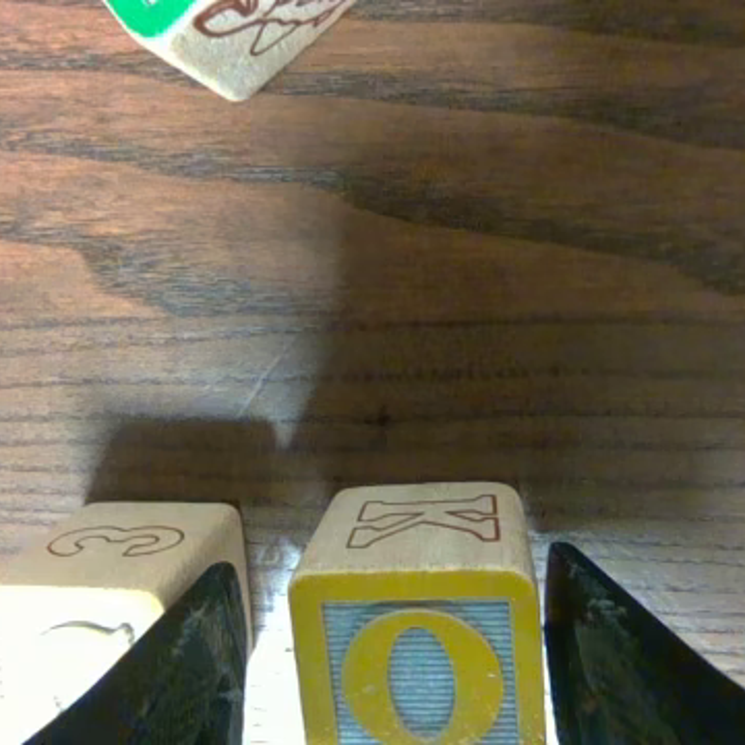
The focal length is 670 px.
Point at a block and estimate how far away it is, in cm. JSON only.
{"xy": [412, 582], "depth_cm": 7.9}
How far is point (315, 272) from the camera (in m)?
0.105
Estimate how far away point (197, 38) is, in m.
0.077
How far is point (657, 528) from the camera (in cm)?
10.4
